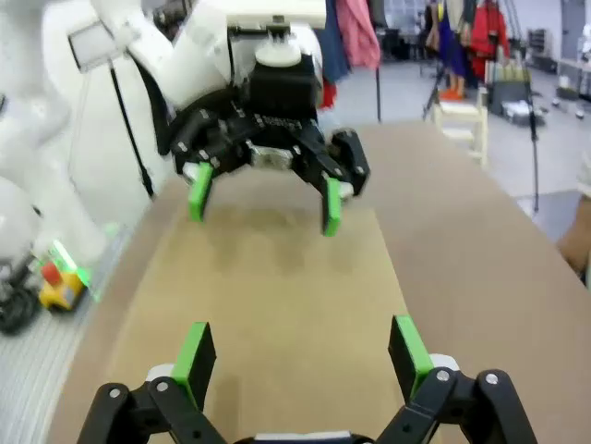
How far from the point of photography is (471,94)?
3.574 m

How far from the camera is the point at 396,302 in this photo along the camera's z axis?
21.9cm

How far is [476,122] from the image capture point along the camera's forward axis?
7.156ft

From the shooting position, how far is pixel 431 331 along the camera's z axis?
28.6 centimetres

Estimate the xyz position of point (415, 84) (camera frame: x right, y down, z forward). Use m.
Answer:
(1.710, -2.077, 4.320)

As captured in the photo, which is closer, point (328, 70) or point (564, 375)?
point (564, 375)

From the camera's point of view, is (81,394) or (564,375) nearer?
(564,375)

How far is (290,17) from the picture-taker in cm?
21.8

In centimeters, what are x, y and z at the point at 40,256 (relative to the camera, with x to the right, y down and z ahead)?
(-59.9, 6.5, 61.9)

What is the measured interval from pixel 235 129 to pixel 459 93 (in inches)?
165.13

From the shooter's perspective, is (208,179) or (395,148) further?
(395,148)

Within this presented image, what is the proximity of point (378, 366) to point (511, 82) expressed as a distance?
3.893 m

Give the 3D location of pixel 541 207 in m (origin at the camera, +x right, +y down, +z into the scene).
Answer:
(1.603, -0.138, 1.776)

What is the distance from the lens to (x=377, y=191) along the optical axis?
496mm

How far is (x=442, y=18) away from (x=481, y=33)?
0.707 m

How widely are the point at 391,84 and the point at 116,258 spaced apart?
467.5 centimetres

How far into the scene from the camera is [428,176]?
0.515 meters

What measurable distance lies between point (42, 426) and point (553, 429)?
64.7 cm

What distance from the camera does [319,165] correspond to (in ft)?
0.817

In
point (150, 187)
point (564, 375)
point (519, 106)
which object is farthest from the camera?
point (519, 106)

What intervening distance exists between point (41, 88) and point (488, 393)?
0.800 m

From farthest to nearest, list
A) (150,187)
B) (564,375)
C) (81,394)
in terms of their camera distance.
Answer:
(150,187)
(81,394)
(564,375)

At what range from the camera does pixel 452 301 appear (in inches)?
12.17
